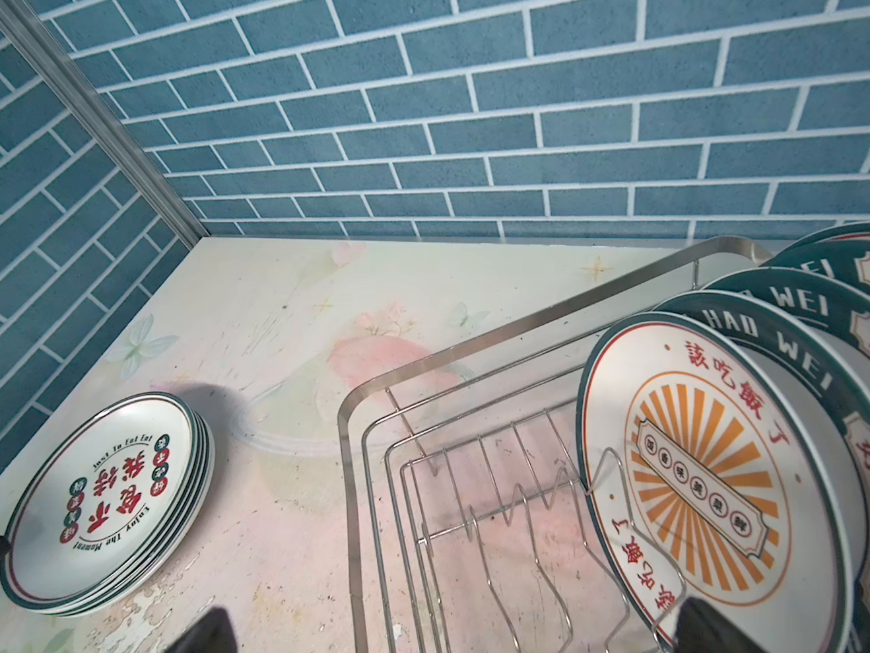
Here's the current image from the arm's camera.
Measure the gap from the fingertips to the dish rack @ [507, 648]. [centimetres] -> 25.2
